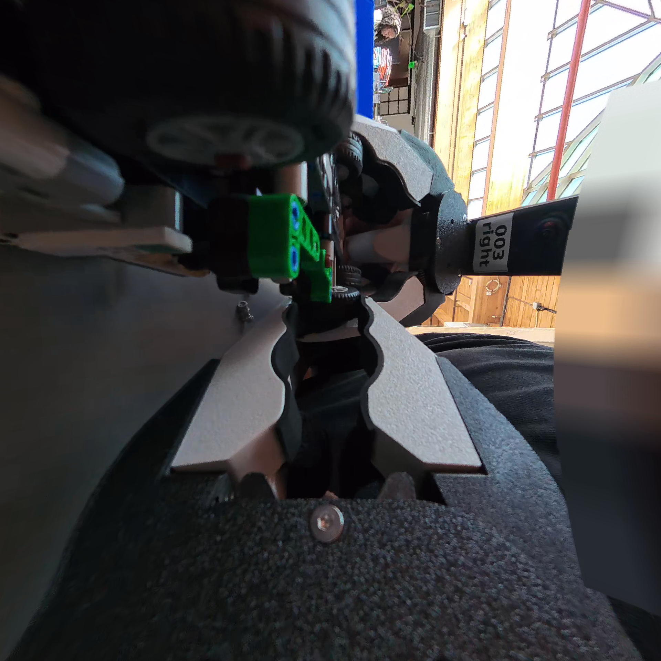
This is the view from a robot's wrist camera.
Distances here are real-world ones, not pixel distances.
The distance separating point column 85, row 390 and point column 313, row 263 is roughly 3.7 inches.
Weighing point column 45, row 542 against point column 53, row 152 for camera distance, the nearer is point column 53, row 152.
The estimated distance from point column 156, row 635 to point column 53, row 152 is 2.6 inches.
